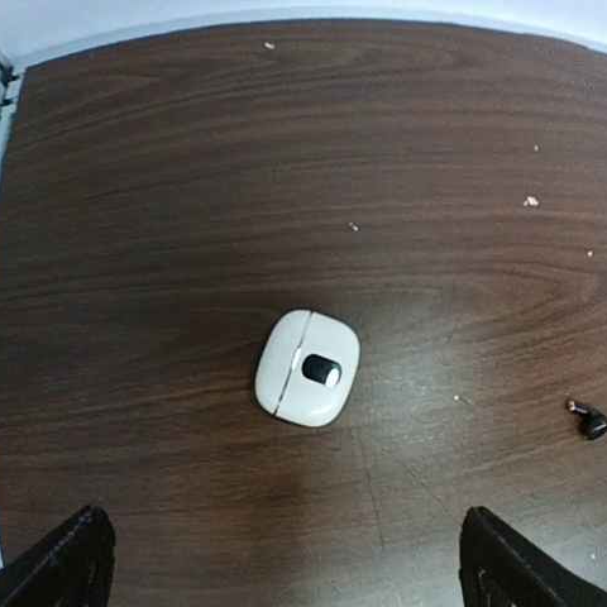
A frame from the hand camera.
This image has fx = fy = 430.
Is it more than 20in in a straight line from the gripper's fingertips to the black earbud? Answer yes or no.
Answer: no
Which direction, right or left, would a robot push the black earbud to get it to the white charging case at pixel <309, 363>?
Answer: left
